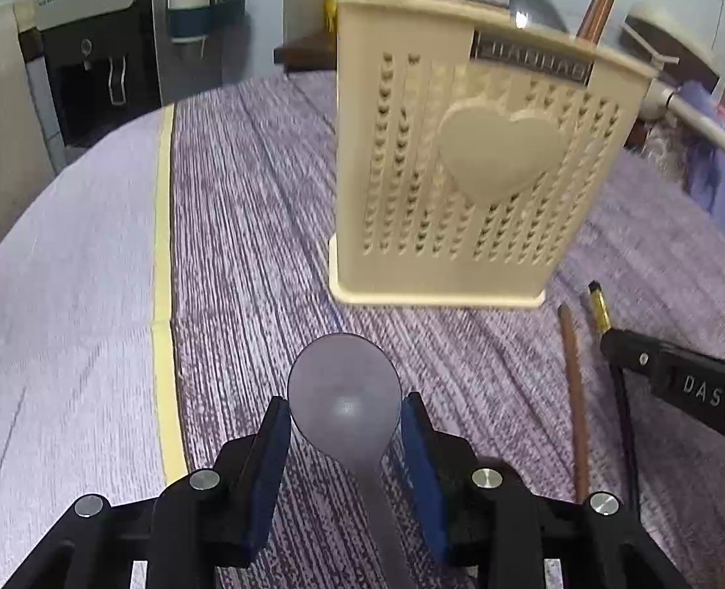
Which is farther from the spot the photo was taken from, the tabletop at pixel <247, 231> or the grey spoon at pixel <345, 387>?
the tabletop

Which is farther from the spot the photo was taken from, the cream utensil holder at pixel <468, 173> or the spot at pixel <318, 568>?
the cream utensil holder at pixel <468, 173>

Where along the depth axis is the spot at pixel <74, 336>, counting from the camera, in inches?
7.1 in

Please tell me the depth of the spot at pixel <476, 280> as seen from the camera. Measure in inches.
8.3 in

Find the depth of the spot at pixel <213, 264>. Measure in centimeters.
22.9 cm

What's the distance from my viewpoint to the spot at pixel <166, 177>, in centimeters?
29.3 cm

